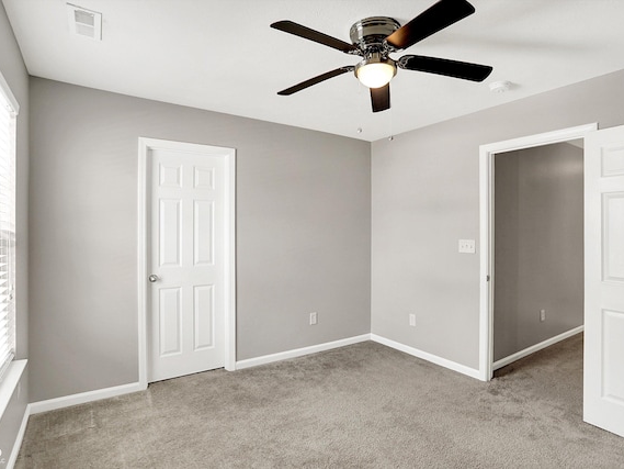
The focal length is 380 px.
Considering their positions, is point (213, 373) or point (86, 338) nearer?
point (86, 338)

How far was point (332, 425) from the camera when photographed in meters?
2.65

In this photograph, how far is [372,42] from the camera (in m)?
1.94

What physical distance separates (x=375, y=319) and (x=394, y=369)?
980mm

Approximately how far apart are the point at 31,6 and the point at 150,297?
2195 millimetres

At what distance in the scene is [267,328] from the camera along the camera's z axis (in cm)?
389

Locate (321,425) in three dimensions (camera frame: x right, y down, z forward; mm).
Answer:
(71, 1332, 2655)

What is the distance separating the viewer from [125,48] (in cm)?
234

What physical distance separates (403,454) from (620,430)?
1477 millimetres

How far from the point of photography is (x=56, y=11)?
1987mm

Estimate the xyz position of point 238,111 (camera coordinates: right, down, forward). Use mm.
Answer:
(-680, -1140, 3552)

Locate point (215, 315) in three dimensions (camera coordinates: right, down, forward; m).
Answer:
(-0.92, 0.78, 3.68)

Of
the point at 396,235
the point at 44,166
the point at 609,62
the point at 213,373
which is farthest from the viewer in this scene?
the point at 396,235

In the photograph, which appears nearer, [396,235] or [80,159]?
[80,159]

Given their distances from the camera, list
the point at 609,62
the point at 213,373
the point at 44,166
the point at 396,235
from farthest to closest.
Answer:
the point at 396,235 > the point at 213,373 > the point at 44,166 > the point at 609,62

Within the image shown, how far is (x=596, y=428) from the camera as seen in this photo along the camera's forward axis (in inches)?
100

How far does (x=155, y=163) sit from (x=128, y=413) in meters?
2.00

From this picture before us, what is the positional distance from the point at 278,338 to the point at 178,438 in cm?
158

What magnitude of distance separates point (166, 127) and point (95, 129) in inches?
21.0

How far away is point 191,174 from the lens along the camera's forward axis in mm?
3509

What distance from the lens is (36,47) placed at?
2375 millimetres

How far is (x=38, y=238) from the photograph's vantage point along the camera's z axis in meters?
2.82

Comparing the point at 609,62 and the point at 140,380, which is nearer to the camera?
the point at 609,62
